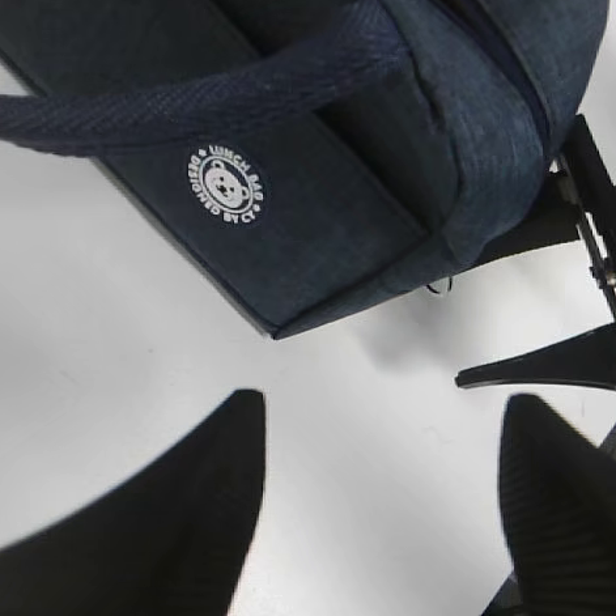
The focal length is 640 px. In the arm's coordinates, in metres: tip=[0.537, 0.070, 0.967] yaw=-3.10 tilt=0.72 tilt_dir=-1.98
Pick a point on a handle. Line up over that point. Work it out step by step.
Handle: pixel (317, 72)
Spot straight below the gripper: (229, 453)
Offset right in the picture ≈ -0.013 m, ignoring height (the point only appears right of the landing spot because of the viewpoint)
Offset up in the picture ≈ 0.086 m
Picture right, in the arm's axes = (cos(yaw), sin(yaw)) = (cos(-3.10), sin(-3.10)) = (-0.999, -0.042)
Picture up, in the arm's axes = (-sin(yaw), cos(yaw)) = (0.042, -0.999)
Move = offset right · picture right + offset up · picture up = -0.013 · (-0.999, -0.042) + 0.086 · (0.042, -0.999) = (0.017, -0.085) m
New position = tip + move = (0.537, 0.070) + (0.017, -0.085) = (0.554, -0.015) m
Length of the move = √(0.017² + (-0.085)²) = 0.087 m
Lined up to begin with (within 0.02 m)? 0.087 ≥ 0.02, so no
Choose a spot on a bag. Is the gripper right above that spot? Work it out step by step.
Bag: pixel (334, 144)
Spot straight below the gripper: (229, 453)
Offset right in the picture ≈ 0.007 m
Offset up in the picture ≈ 0.096 m
Picture right, in the arm's axes = (cos(yaw), sin(yaw)) = (cos(-3.10), sin(-3.10)) = (-0.999, -0.042)
Picture up, in the arm's axes = (-sin(yaw), cos(yaw)) = (0.042, -0.999)
Move = offset right · picture right + offset up · picture up = 0.007 · (-0.999, -0.042) + 0.096 · (0.042, -0.999) = (-0.003, -0.096) m
New position = tip + move = (0.537, 0.070) + (-0.003, -0.096) = (0.534, -0.026) m
Length of the move = √((-0.003)² + (-0.096)²) = 0.096 m
Lined up (within 0.02 m)? 0.096 ≥ 0.02, so no
